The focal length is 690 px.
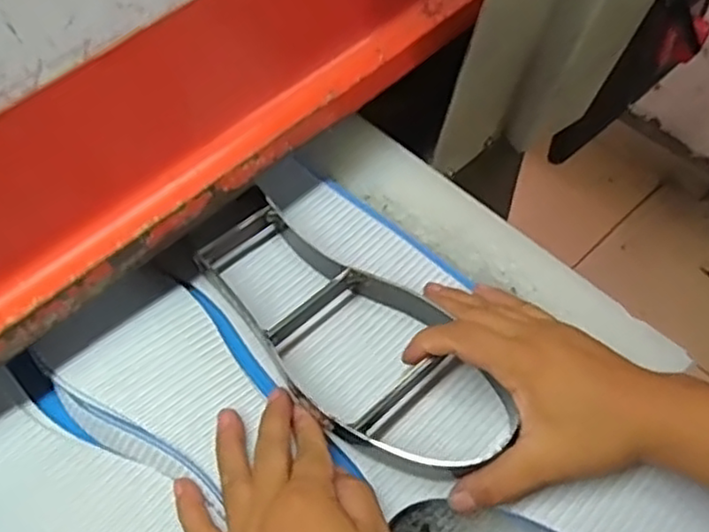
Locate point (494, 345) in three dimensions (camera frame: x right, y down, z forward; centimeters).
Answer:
(7.8, 4.4, 38.5)

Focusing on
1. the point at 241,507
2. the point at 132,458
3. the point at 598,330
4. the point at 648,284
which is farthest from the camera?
the point at 648,284

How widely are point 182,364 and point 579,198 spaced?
1521 mm

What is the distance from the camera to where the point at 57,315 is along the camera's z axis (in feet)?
1.304

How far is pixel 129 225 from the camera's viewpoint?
0.408 metres

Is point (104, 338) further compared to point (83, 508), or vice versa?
point (104, 338)

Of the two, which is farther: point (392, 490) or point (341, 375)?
point (341, 375)

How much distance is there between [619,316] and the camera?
46.2 cm

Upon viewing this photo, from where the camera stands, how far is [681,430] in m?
0.351

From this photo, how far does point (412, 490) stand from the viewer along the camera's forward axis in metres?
0.398

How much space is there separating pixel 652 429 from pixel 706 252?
1529 mm

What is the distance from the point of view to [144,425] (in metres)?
0.419

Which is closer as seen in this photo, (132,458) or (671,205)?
(132,458)

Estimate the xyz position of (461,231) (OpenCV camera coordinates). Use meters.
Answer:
(0.078, -0.025, 0.510)

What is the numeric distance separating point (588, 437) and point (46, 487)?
30.4cm

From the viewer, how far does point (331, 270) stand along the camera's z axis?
1.509 feet

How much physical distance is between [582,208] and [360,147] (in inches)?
53.61

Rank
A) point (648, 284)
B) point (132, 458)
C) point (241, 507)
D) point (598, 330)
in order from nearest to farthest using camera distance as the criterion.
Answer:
point (241, 507)
point (132, 458)
point (598, 330)
point (648, 284)

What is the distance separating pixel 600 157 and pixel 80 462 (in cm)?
165.6

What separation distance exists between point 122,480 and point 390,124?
0.334 meters

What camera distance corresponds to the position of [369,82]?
47.8cm

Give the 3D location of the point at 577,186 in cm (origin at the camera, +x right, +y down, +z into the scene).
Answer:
(57.4, -20.6, 178.6)

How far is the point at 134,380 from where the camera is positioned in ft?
1.428
